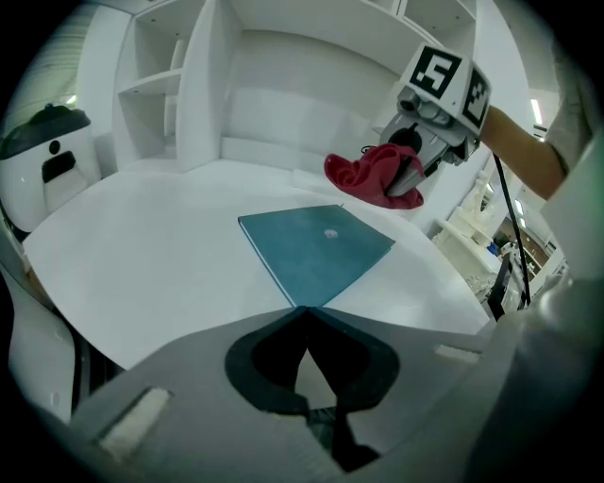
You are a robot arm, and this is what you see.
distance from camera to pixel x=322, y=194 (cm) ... 36
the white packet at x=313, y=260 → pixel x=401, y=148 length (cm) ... No white packet in this image
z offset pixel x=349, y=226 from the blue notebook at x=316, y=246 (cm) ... 6
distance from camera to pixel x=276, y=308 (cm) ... 11
